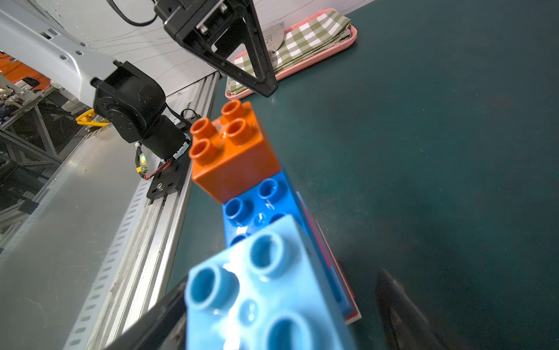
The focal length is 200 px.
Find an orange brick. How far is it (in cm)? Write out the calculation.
Location: (231, 153)
Edges: (192, 171), (265, 131)
Apparent size = √((265 − 192)² + (171 − 131)²) = 83 px
Actual size ≈ 3.4 cm
Depth = focal length × actual size ÷ apparent size = 200 × 3.4 ÷ 83 = 8.2 cm
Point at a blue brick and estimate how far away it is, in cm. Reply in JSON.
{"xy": [257, 201], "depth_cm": 8.3}
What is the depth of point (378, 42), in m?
0.39
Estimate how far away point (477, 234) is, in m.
0.16
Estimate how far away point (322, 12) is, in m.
0.50
